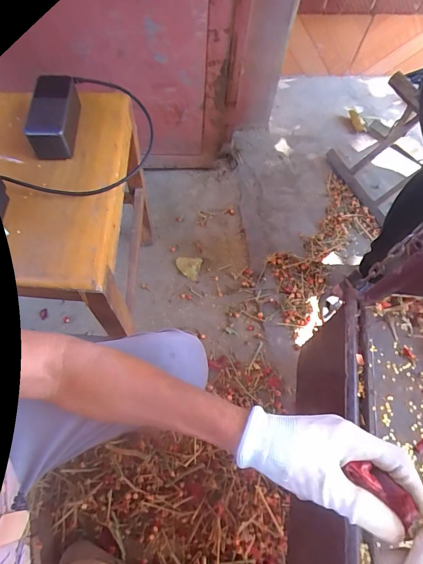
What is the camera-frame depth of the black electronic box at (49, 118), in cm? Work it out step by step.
Edge pixels: (61, 75), (46, 160)
Physical size across the view: about 13.0 cm
Size in the image = sqrt((61 - 46)^2 + (160 - 75)^2) = 86 px
Focal length: about 340 px
Depth = focal length * physical size / size in the image = 340 * 13.0 / 86 = 51.4 cm
